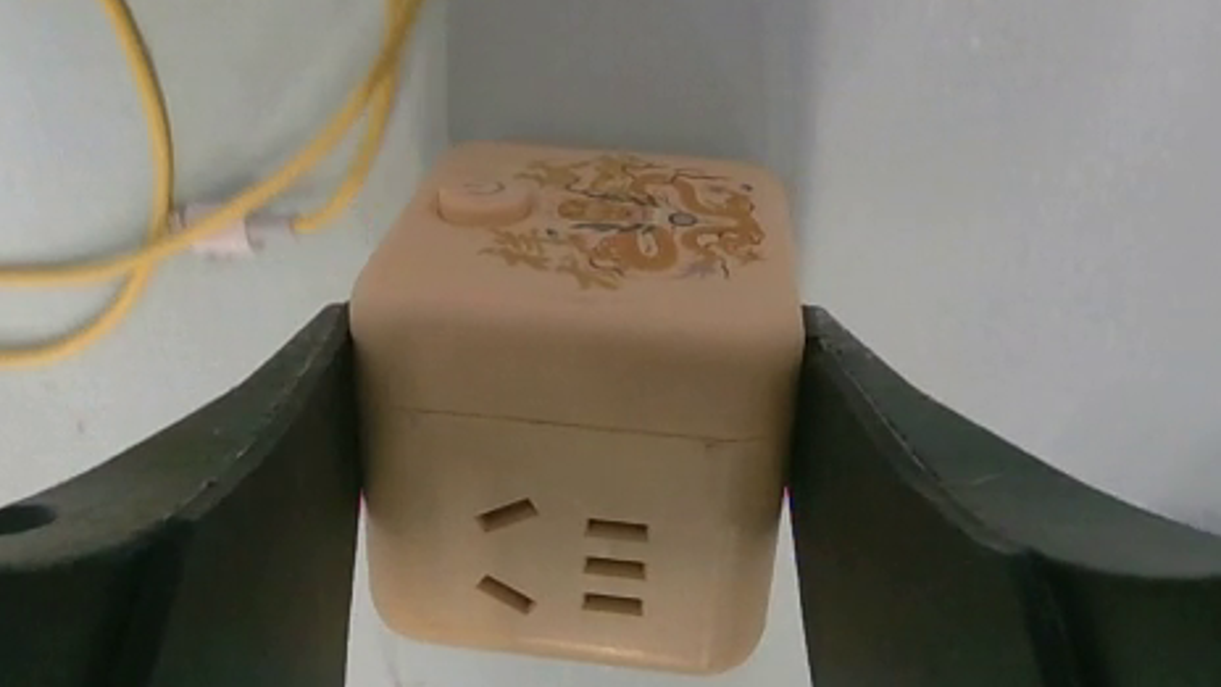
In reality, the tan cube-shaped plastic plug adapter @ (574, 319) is 5 cm wide.
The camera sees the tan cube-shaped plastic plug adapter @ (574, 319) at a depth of 12 cm.
